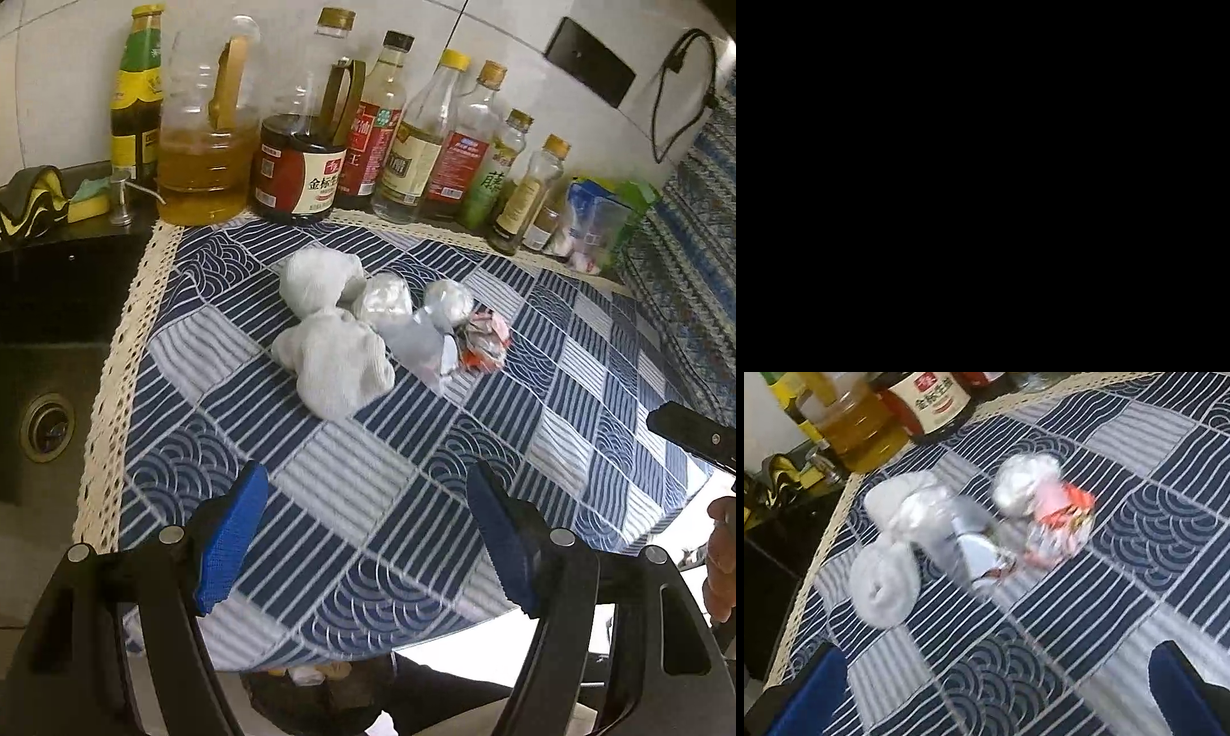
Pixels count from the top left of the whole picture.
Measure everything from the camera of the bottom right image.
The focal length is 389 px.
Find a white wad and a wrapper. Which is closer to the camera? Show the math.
White wad: pixel (886, 579), depth ≈ 28.3 cm
Wrapper: pixel (1055, 521), depth ≈ 24.8 cm
Compare the depths: 24.8 < 28.3
Closer: wrapper
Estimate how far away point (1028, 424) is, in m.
0.391
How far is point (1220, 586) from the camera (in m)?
0.203
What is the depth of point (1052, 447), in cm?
34.9
